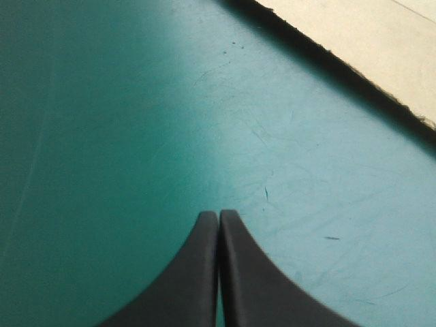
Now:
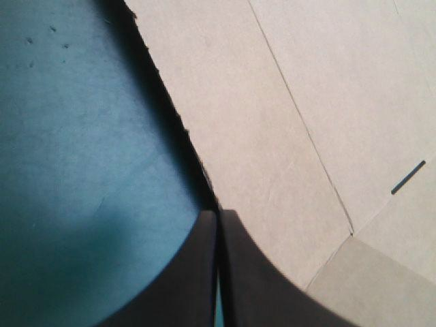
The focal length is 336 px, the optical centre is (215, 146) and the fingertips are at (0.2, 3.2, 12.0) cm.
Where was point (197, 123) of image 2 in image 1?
[335, 45]
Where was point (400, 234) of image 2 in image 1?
out of view
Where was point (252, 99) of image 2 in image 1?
[375, 21]
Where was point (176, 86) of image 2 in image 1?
[311, 32]
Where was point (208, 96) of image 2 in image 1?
[337, 30]
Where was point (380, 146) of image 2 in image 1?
out of view
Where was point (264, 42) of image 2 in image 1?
out of view
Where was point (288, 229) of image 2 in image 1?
out of view
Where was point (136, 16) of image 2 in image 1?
[272, 9]
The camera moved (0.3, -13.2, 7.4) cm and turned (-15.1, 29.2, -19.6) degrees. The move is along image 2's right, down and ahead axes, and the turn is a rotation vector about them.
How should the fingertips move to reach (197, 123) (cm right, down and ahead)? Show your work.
Match in image 1: (335, 45)
Lens distortion: small
Corrected for the turn = (335, 45) rotated by (15.1, -29.2, 19.6) degrees = (207, -30)
Disparity in y = -30 - 123 = -153 px
Pixels from centre = -30 - 146 = -176 px
Depth = (focal length · move down - pixels from centre · move ahead) / disparity = (336 · (-13.2) - (-176) · 7.4) / (-153) = (-4435.2 - (-1302.4)) / (-153) = -3132.8 / (-153) = 20.5 cm
Right of the camera = (x - centre x) · depth / focal length = (197 - 215) · 20.5 / 336 = -1.1 cm
Down from the camera = (y - centre y) · depth / focal length = (123 - 146) · 20.5 / 336 = -1.4 cm
Offset = (right, down, depth) - fingertips = (-1.1, -1.4, 20.5) - (0.2, 3.2, 12.0) = (-1.3, -4.6, 8.5) cm
If I closed now, would that point be between the fingertips? no
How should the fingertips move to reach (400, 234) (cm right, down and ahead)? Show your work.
Match in image 1: out of view, so can't triangulate
Estimated depth ≈ 29.6 cm
Right of the camera ≈ 16.1 cm
Down from the camera ≈ 7.6 cm
Offset = (right, down, depth) - fingertips = (16.1, 7.6, 29.6) - (0.2, 3.2, 12.0) = (15.9, 4.4, 17.6) cm
If I closed now, would that point be between the fingertips? no
